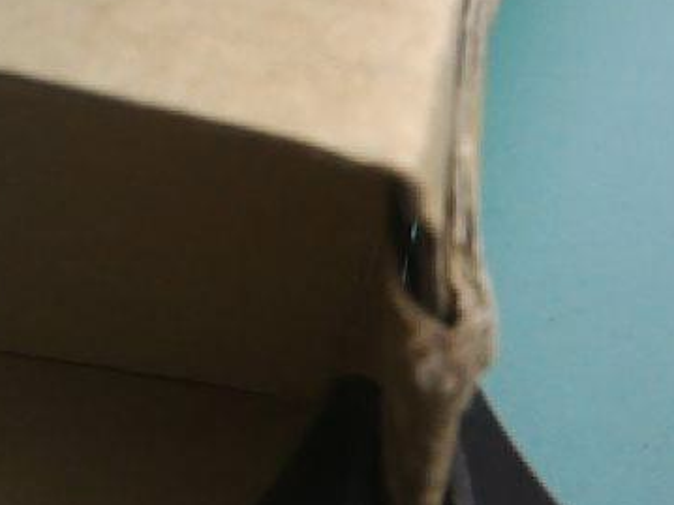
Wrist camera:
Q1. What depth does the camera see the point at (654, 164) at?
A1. 0.308 meters.

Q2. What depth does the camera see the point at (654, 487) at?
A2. 0.244 meters.

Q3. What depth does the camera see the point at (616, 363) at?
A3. 0.264 meters.

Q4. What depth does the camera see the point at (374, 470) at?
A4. 0.096 meters.

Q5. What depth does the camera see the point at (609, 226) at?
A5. 0.292 meters.

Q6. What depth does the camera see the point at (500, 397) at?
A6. 0.257 meters.

